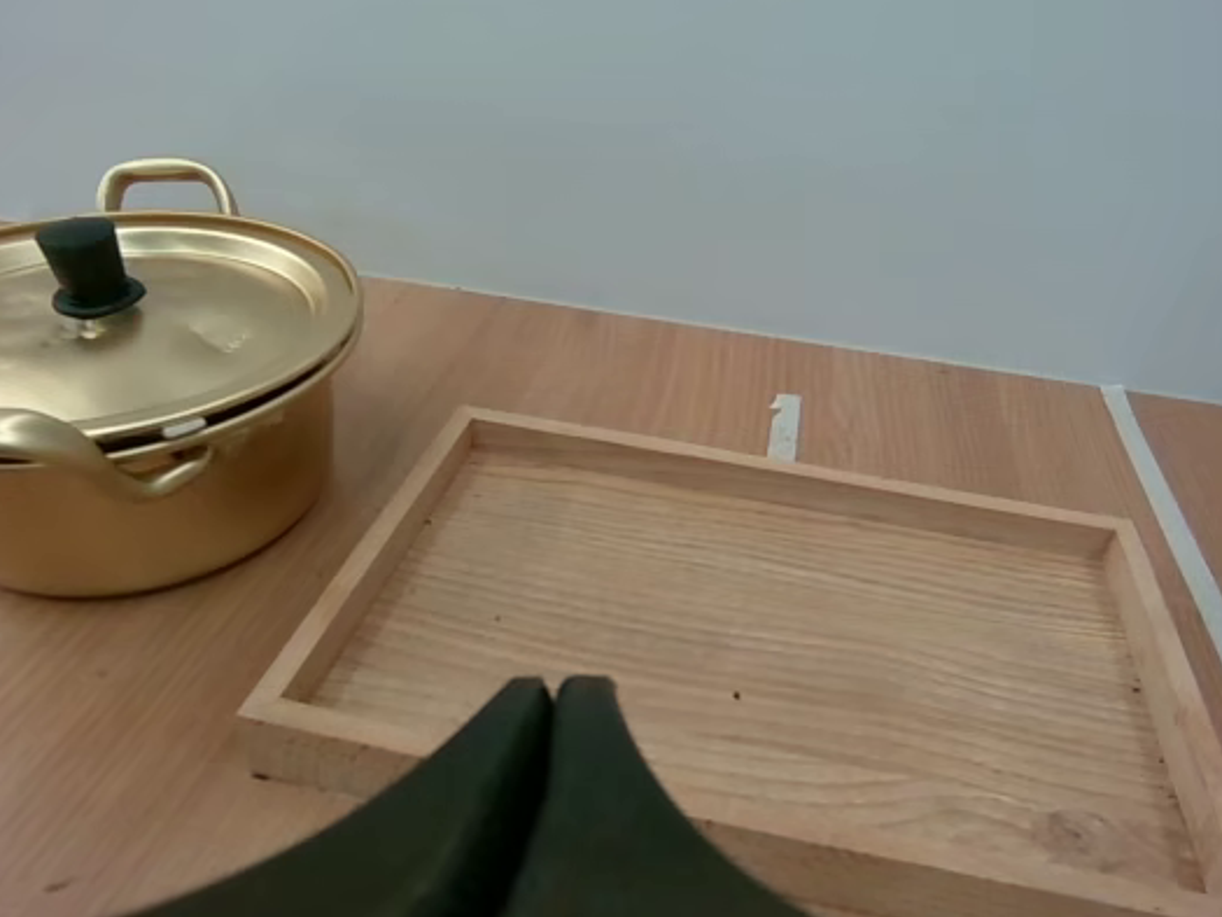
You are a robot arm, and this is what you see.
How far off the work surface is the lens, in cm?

The camera is at 22.0 cm.

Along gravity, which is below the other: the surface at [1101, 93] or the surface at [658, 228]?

The surface at [658, 228] is lower.

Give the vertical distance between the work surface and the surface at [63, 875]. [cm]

It's 0.0 cm up.

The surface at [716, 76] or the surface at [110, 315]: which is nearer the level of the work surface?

The surface at [110, 315] is lower.

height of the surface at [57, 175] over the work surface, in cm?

Its height is 3.4 cm.

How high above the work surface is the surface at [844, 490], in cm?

Its height is 2.0 cm.

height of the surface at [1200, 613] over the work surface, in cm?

Its height is 0.0 cm.

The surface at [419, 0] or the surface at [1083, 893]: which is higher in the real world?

It's the surface at [419, 0].

